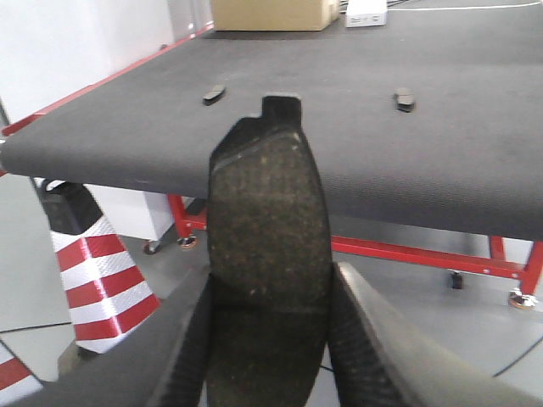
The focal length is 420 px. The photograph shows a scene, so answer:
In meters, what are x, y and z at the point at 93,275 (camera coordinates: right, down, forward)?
(-0.498, 0.244, 1.187)

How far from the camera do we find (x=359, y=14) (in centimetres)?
153.2

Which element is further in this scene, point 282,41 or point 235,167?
point 282,41

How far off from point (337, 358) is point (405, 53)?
1.236m

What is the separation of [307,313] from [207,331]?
28 mm

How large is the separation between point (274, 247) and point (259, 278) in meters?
0.010

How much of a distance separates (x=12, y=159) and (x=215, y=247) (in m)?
1.032

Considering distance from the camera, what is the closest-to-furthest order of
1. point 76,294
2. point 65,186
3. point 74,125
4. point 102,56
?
point 74,125 < point 65,186 < point 76,294 < point 102,56

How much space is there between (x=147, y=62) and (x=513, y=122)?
1.121m

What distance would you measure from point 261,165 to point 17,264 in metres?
2.189

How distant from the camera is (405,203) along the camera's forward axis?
0.665 meters

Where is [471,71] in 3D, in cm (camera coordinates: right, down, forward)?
(49.0, -28.9, 103.1)

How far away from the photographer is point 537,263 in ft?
4.512

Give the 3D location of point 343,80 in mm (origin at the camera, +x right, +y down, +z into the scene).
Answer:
(185, -280, 1072)

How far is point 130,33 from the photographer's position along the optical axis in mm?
1427

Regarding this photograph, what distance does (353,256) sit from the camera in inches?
71.31

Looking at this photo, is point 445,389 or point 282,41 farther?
point 282,41

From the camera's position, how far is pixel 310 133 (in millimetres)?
829

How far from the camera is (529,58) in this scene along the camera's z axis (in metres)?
1.068

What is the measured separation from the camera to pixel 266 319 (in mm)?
119

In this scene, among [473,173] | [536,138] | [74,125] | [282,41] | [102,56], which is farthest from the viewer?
[282,41]

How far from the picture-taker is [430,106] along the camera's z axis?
2.884ft

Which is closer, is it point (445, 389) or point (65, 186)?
point (445, 389)
